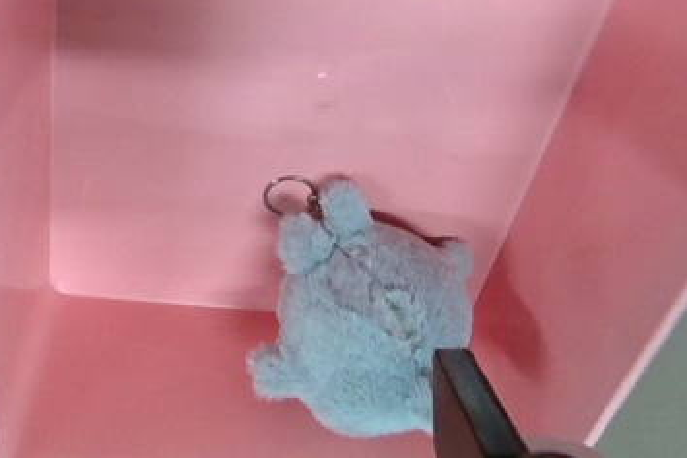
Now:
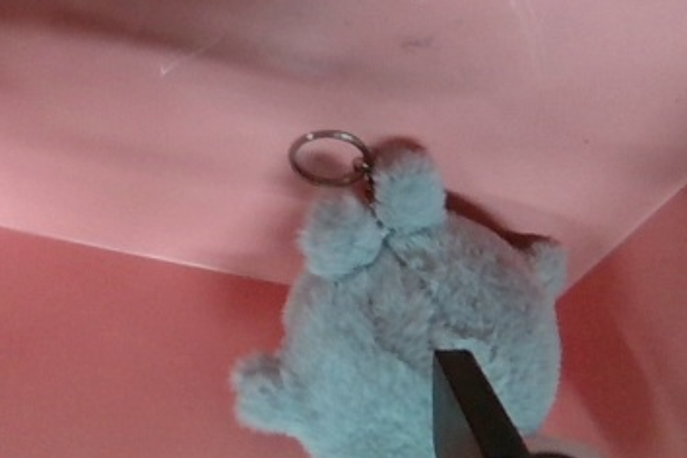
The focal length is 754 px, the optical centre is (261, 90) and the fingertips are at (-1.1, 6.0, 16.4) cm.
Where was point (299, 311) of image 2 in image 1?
[286, 302]
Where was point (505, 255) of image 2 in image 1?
[417, 242]
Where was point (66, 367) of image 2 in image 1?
[129, 380]
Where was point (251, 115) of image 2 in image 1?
[230, 175]
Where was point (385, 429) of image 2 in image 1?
[351, 363]
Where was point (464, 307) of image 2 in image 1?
[390, 273]
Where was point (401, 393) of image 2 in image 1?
[357, 333]
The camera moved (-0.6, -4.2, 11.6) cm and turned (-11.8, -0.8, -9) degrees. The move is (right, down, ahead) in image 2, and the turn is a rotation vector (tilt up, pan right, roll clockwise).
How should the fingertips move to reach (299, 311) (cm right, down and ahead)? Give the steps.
In image 1: (286, 302)
Lens distortion: small
Without the rotation = (286, 302) rotated by (11.8, 0.8, 9) degrees = (275, 144)
Disparity in y = 144 − 311 = -167 px
Pixels from centre = 144 − 90 = 54 px
Depth = (focal length × move down − pixels from centre × move ahead) ÷ disparity = (754 × (-4.2) − 54 × 11.6) ÷ (-167) = (-3166.8 − 626.4) ÷ (-167) = -3793.2 ÷ (-167) = 22.7 cm
Right of the camera = (x − centre x) × depth ÷ focal length = (299 − 261) × 22.7 ÷ 754 = 1.1 cm
Down from the camera = (y − centre y) × depth ÷ focal length = (311 − 90) × 22.7 ÷ 754 = 6.7 cm
From the fingertips = (right, down, depth) − fingertips = (1.1, 6.7, 22.7) − (-1.1, 6.0, 16.4) = (2.2, 0.7, 6.3) cm
Between the fingers? no
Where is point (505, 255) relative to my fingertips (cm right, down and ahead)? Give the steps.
In image 1: (417, 242)
Lens distortion: small
Without the rotation = (417, 242) rotated by (11.8, 0.8, 9) degrees = (411, 108)
Disparity in y = 108 − 255 = -147 px
Pixels from centre = 108 − 90 = 18 px
Depth = (focal length × move down − pixels from centre × move ahead) ÷ disparity = (754 × (-4.2) − 18 × 11.6) ÷ (-147) = (-3166.8 − 208.8) ÷ (-147) = -3375.6 ÷ (-147) = 23.0 cm
Right of the camera = (x − centre x) × depth ÷ focal length = (505 − 261) × 23.0 ÷ 754 = 7.4 cm
Down from the camera = (y − centre y) × depth ÷ focal length = (255 − 90) × 23.0 ÷ 754 = 5.0 cm
From the fingertips = (right, down, depth) − fingertips = (7.4, 5.0, 23.0) − (-1.1, 6.0, 16.4) = (8.5, -1.0, 6.6) cm
Between the fingers? no
